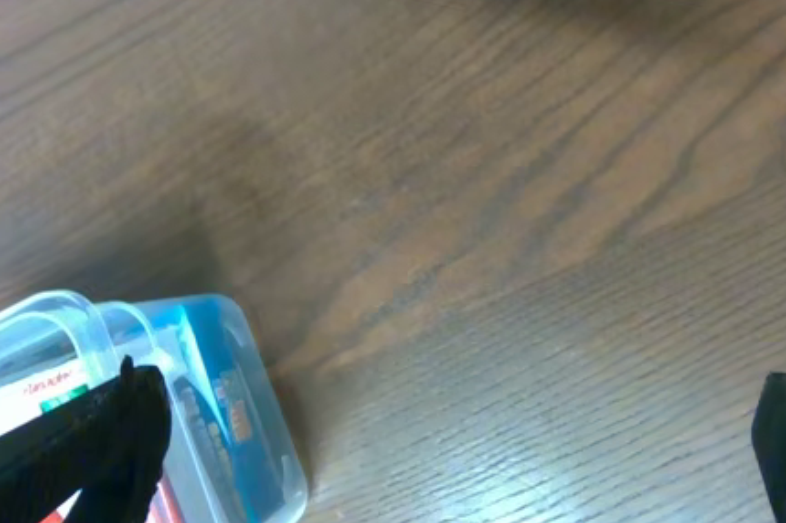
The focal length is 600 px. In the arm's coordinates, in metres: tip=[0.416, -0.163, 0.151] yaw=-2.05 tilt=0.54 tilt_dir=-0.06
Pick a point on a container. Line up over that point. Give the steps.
Container: at (41, 352)
Going straight down, the gripper lands at: (551, 306)
Error right in the picture ≈ -0.182 m
Error up in the picture ≈ -0.016 m
Picture right, in the arm's axes = (cos(yaw), sin(yaw)) = (cos(-2.05), sin(-2.05)) = (-0.461, -0.887)
Picture up, in the arm's axes = (-sin(yaw), cos(yaw)) = (0.887, -0.461)
Move = error right · picture right + error up · picture up = -0.182 · (-0.461, -0.887) + (-0.016) · (0.887, -0.461) = (0.070, 0.169) m
New position = tip + move = (0.416, -0.163) + (0.070, 0.169) = (0.486, 0.006) m
Distance to move = √(0.070² + 0.169²) = 0.183 m
Lined up already (within 0.02 m)? 0.183 ≥ 0.02, so no
